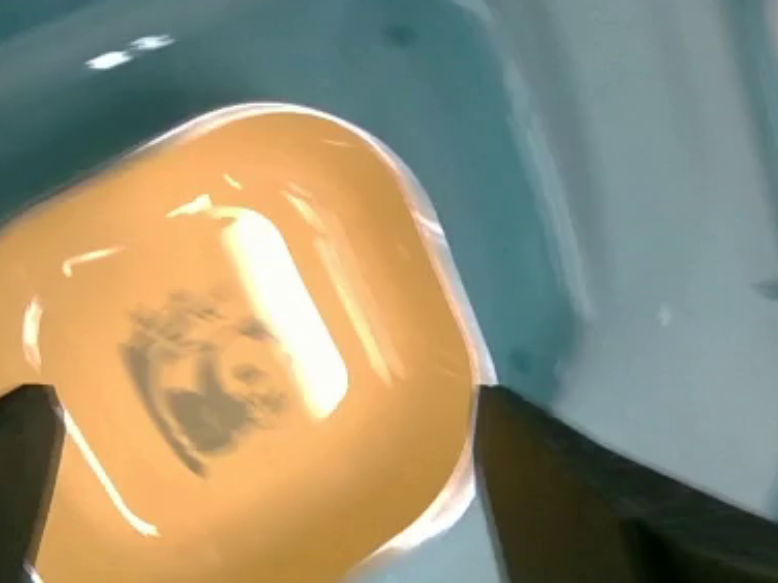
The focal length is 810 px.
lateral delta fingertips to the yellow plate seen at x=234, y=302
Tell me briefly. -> Close to 0.011 meters to the left.
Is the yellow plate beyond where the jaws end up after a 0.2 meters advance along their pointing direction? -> No
